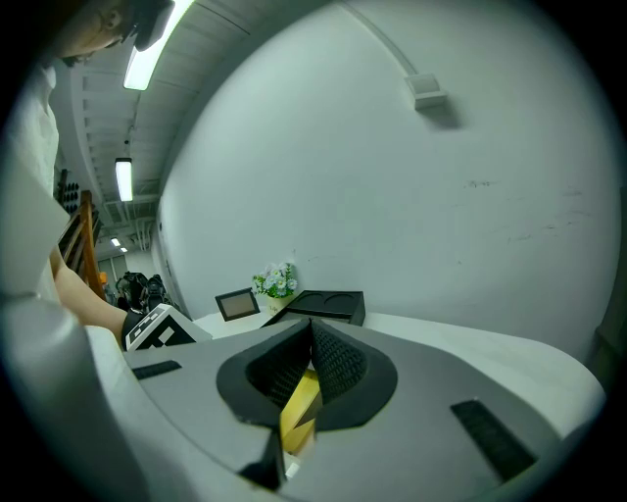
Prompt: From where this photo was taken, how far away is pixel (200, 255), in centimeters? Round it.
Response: Close to 103cm.

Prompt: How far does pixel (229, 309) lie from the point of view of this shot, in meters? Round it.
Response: Roughly 0.52m.

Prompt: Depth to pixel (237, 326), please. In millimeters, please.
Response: Looks like 483mm.

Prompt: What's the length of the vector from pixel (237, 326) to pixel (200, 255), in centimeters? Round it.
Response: Best guess: 87cm.

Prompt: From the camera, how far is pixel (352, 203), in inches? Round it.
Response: Estimated at 16in.

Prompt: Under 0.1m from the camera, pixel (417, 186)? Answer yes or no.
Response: no

